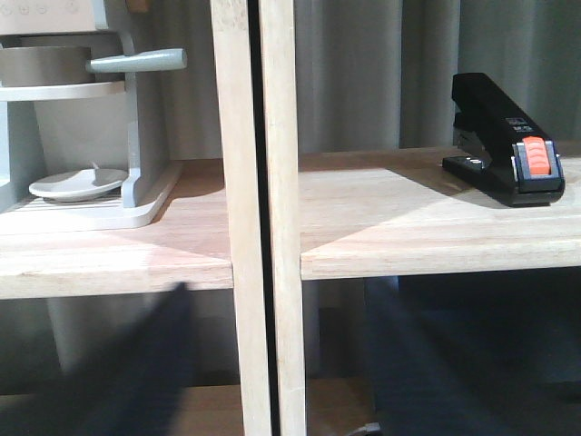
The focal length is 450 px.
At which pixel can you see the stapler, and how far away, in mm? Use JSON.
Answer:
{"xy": [506, 151], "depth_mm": 338}

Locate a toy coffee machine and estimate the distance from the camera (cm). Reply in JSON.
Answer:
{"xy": [82, 110], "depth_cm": 42.2}

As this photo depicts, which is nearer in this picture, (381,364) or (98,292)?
(381,364)

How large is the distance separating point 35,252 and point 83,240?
30 mm

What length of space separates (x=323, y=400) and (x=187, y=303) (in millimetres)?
556

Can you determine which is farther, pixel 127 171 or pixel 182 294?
pixel 127 171

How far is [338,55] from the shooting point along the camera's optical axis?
630 mm

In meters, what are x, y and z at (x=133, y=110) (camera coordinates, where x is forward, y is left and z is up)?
(0.376, 0.123, 0.076)

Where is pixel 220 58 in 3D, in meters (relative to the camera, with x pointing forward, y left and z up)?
(0.224, 0.030, 0.071)

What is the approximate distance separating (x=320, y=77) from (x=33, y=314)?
1.808 ft

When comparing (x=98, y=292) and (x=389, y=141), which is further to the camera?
(x=389, y=141)

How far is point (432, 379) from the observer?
77mm

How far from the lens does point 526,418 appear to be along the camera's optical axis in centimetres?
6.5

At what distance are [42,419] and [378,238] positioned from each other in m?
0.242

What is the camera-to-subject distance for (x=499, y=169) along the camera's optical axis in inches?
13.46

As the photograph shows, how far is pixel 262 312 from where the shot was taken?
27.4cm

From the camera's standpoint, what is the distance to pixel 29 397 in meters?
0.070

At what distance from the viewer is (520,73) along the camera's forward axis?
24.77 inches

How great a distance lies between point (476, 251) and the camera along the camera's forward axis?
0.889 ft
